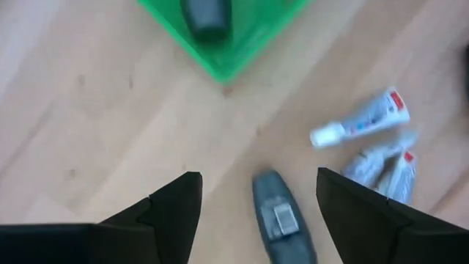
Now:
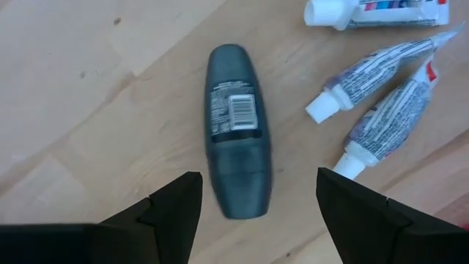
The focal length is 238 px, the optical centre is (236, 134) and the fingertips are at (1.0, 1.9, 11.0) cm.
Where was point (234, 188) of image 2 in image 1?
out of view
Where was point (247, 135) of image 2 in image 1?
[293, 234]
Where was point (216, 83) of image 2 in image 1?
[262, 200]
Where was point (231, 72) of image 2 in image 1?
[270, 189]
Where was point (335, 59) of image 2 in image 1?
[338, 159]
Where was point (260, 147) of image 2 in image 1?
[304, 242]
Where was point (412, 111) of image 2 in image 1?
[404, 187]
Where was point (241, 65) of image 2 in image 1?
[276, 183]
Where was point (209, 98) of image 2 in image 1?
[260, 210]
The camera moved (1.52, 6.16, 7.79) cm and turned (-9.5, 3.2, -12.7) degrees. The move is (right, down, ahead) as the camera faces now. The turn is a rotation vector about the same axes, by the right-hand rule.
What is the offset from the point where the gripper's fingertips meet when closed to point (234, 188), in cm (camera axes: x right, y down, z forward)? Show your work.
Same point in image 1: out of view, so can't triangulate
Depth ≈ 15.6 cm
Right of the camera = (x − centre x) × depth / focal length = (234 − 236) × 15.6 / 238 = -0.1 cm
Down from the camera = (y − centre y) × depth / focal length = (188 − 134) × 15.6 / 238 = 3.5 cm
From the fingertips = (right, down, depth) − fingertips = (-0.1, 3.5, 15.6) − (1.0, 1.9, 11.0) = (-1.1, 1.6, 4.6) cm
Between the fingers? no
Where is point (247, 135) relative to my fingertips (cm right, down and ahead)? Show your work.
Same point in image 1: (293, 234)
Lens distortion: small
Without the rotation = (293, 234) rotated by (9.5, -3.2, 12.7) degrees = (259, 198)
Shift in y = 198 − 135 = 63 px
Pixels from centre = 198 − 134 = 64 px
Depth = (focal length × move down − pixels from centre × move ahead) / shift = (238 × 6.16 − 64 × 7.79) / 63 = (1466.08 − 498.56) / 63 = 967.52 / 63 = 15.4 cm
Right of the camera = (x − centre x) × depth / focal length = (247 − 236) × 15.4 / 238 = 0.7 cm
Down from the camera = (y − centre y) × depth / focal length = (135 − 134) × 15.4 / 238 = 0.1 cm
From the fingertips = (right, down, depth) − fingertips = (0.7, 0.1, 15.4) − (1.0, 1.9, 11.0) = (-0.3, -1.8, 4.4) cm
Between the fingers? no
